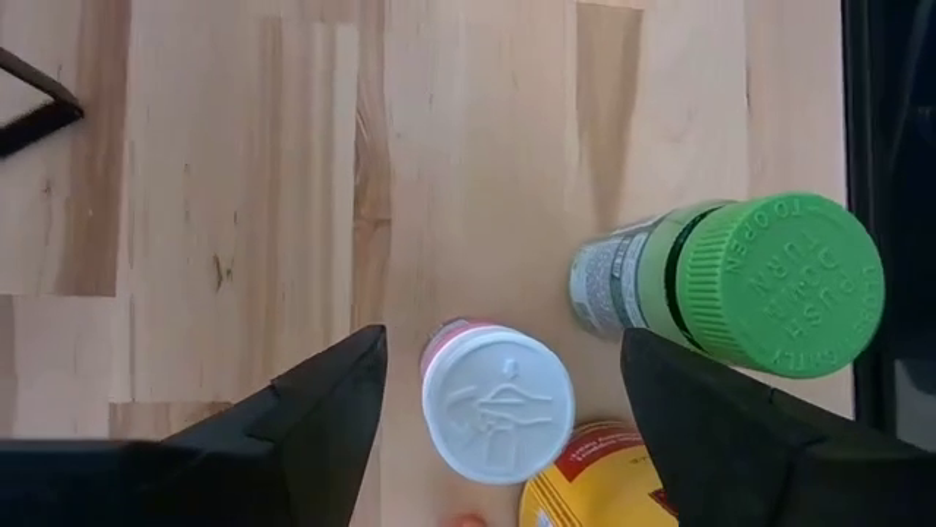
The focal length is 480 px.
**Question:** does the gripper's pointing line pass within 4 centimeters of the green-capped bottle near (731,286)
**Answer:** no

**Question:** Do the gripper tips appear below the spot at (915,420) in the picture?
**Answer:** No.

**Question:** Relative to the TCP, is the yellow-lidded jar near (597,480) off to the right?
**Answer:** yes

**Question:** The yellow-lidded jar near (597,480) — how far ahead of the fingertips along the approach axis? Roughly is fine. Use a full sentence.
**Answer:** The approach depth from the fingertips to the yellow-lidded jar near (597,480) is about 3 centimeters.

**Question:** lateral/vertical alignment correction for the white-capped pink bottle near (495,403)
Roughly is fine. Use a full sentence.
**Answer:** In its own frame, the gripper should go toward the white-capped pink bottle near (495,403) by 0 centimeters left and 2 centimeters down.

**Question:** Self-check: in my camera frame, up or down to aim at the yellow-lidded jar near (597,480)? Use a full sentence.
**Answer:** In my own camera frame, to point at the yellow-lidded jar near (597,480) I have to go down.

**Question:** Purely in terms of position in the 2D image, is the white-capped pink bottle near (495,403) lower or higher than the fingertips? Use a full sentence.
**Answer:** The white-capped pink bottle near (495,403) is lower in the 2D image.

